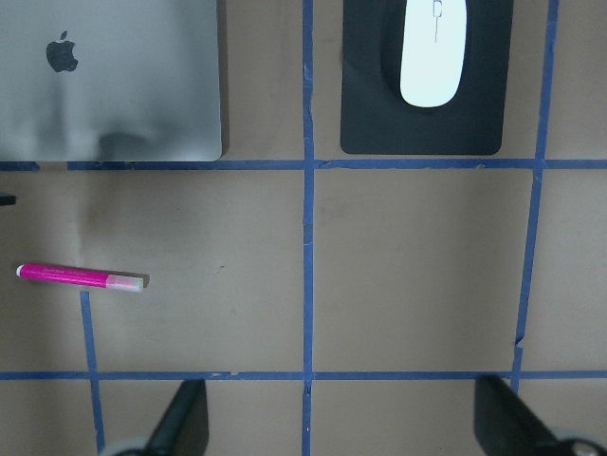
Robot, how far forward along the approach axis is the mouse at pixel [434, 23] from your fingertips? Approx. 27.4 centimeters.
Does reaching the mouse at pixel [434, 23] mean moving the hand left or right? Hmm, right.
